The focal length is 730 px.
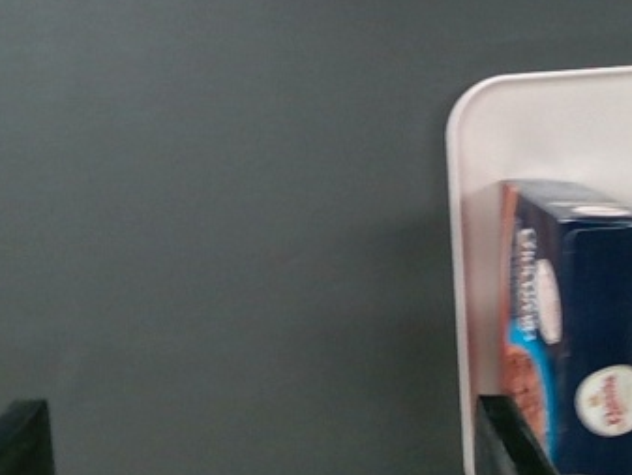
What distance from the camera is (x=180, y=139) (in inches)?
17.29

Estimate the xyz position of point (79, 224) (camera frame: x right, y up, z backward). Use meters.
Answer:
(-0.147, 0.009, -0.451)

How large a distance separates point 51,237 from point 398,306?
0.22 metres

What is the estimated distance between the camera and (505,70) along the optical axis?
0.43m

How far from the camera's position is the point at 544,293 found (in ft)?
1.10

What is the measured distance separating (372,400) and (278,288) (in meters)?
0.09

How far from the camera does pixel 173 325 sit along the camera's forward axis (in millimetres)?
464

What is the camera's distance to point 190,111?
43.5 cm

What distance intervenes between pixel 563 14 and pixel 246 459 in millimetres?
339

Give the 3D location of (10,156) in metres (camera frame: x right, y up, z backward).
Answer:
(-0.188, 0.050, -0.442)

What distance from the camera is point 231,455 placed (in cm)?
48.2

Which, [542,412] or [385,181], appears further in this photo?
[385,181]

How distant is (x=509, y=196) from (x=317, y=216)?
4.50 inches

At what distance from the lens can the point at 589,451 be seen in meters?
0.31

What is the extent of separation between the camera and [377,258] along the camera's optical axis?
45.2 centimetres

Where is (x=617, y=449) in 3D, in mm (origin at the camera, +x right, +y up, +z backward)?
(124, -86, -308)

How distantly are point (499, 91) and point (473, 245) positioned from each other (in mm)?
94

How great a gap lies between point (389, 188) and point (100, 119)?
0.593 feet

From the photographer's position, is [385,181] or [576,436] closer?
[576,436]

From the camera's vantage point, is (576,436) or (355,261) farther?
(355,261)

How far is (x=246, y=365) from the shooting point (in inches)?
18.47
